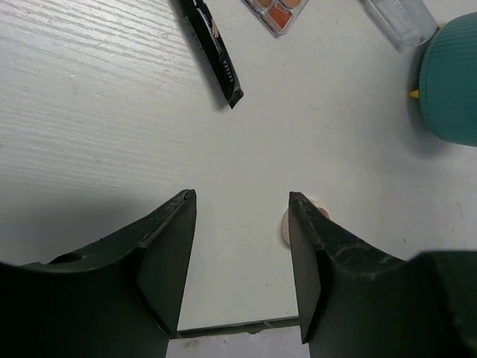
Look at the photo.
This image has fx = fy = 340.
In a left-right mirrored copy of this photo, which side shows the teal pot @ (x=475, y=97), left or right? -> left
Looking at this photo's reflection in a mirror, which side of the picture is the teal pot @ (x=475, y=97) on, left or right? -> left
